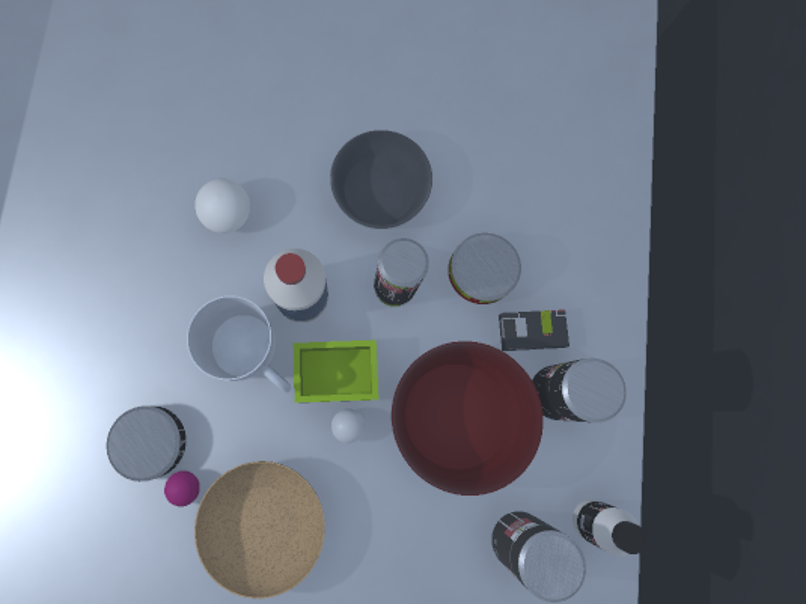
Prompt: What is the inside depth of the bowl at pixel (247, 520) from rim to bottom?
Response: about 4 cm

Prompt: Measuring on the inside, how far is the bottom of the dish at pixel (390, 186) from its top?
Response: about 4 cm

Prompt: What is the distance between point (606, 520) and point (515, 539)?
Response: about 10 cm

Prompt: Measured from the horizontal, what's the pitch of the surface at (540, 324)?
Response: about 0°

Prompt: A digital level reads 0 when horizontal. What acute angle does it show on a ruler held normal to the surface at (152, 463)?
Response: about 90°

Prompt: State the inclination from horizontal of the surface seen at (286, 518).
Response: about 0°

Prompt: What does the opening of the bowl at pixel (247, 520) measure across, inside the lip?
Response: about 14 cm

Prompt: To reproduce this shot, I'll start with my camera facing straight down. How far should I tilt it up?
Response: about 11°

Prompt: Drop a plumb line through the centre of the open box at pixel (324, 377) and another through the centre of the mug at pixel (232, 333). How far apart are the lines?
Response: about 12 cm

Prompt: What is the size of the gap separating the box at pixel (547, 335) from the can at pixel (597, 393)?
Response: about 2 cm

